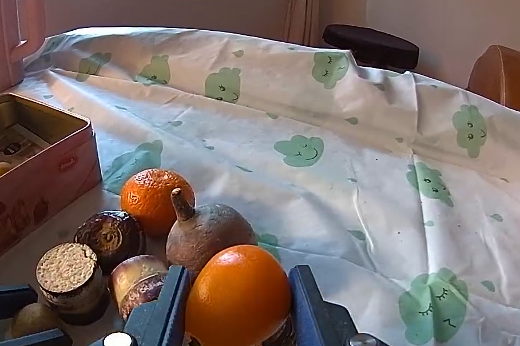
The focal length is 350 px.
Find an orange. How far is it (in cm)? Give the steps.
Position in the image: (239, 299)
Edge pixels: (197, 341), (277, 261)
Span in pixels = √((277 − 197)² + (341 − 261)²) = 113 px
True span ≈ 3.6 cm
Distance from the camera = focal length × true span ÷ span in pixels = 350 × 3.6 ÷ 113 = 11.2 cm
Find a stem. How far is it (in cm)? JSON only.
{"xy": [182, 209], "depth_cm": 17.0}
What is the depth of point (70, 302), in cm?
14.6
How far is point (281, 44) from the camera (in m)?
0.406
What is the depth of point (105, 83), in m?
0.399
